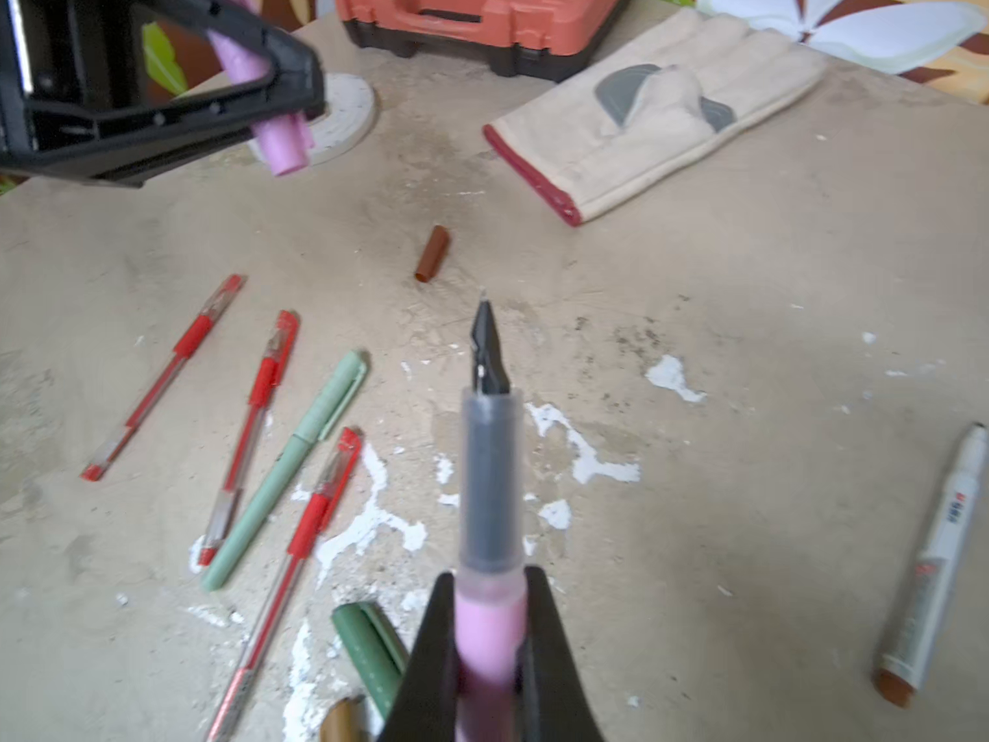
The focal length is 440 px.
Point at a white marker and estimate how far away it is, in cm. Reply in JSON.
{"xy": [904, 662], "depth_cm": 17.0}
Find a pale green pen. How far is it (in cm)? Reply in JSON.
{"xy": [329, 405], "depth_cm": 25.7}
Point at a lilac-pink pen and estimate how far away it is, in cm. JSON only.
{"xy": [489, 586], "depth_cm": 6.9}
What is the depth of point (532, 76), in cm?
40.5
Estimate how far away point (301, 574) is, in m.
0.223
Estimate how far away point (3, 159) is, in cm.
11.2
